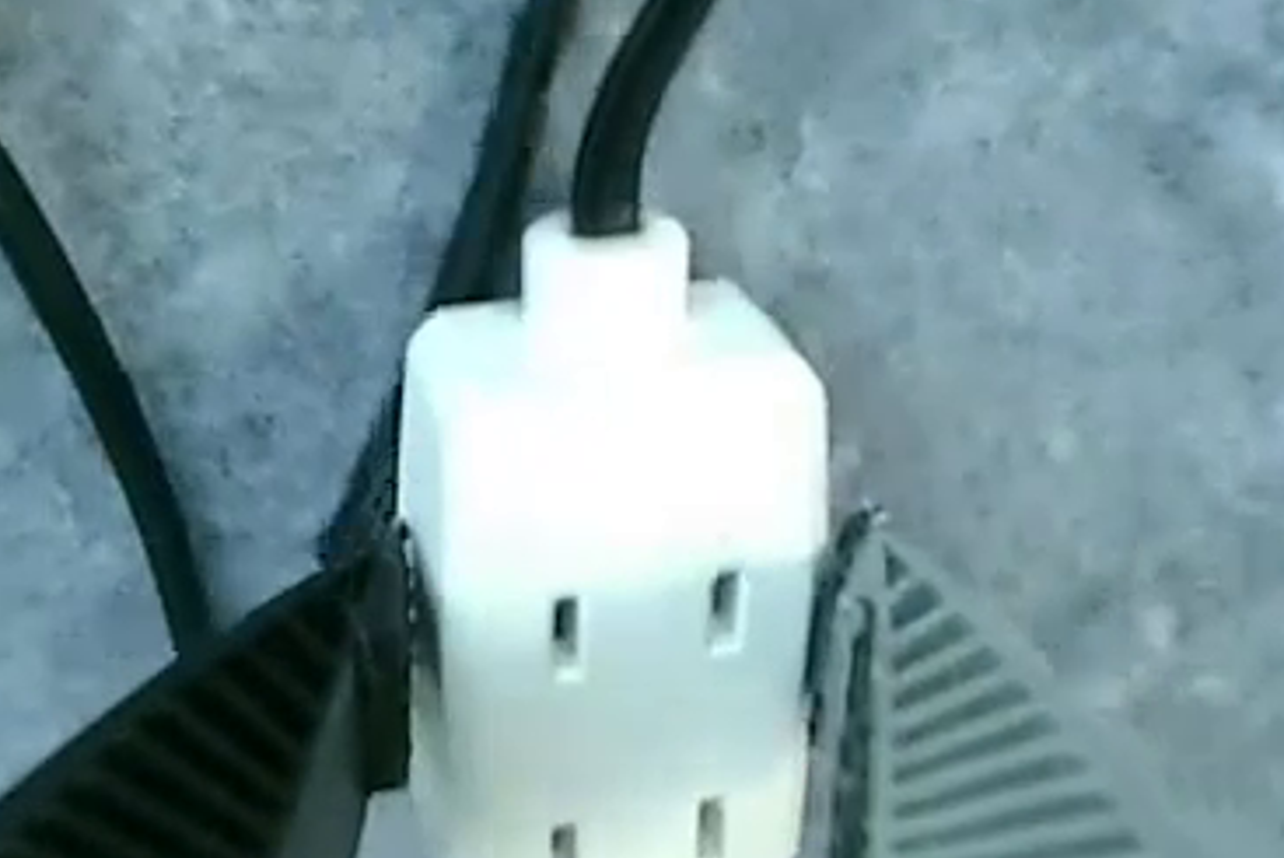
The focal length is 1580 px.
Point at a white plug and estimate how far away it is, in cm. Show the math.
Position in the image: (614, 432)
Endpoints: (425, 576), (813, 576)
Span in pixels = 813 - 425 = 388 px
Real span ≈ 2.9 cm
Distance = focal length × real span / span in pixels = 1580 × 2.9 / 388 = 11.8 cm
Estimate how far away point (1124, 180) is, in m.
0.121
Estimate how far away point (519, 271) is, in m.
0.126
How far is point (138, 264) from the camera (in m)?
0.126
